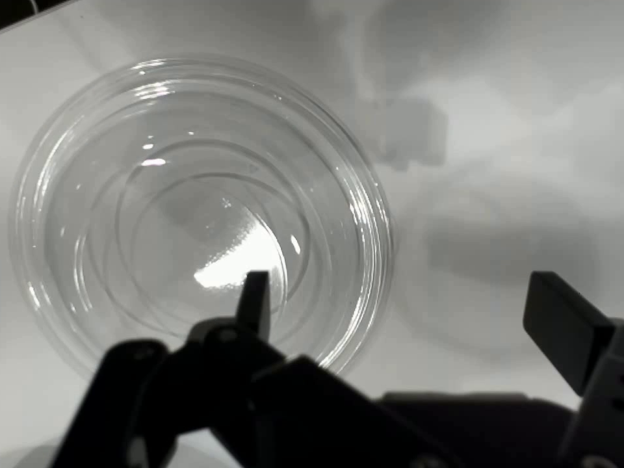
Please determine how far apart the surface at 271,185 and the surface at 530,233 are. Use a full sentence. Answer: The distance separating the surface at 271,185 and the surface at 530,233 is roughly 17.1 centimeters.
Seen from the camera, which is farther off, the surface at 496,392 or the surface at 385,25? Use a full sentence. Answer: For the surface at 496,392 versus the surface at 385,25, the deeper object is the surface at 496,392.
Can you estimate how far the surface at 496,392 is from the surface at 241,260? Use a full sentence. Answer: The straight-line distance between the surface at 241,260 and the surface at 496,392 is 20.8 centimeters.
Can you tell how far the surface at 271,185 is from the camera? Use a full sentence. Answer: The surface at 271,185 appears at a camera distance of 31.2 centimeters.
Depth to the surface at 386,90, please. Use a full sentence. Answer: From the look of it, the surface at 386,90 is 29.0 centimeters from the camera.
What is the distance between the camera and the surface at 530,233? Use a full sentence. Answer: The surface at 530,233 is at a depth of 31.0 centimeters.
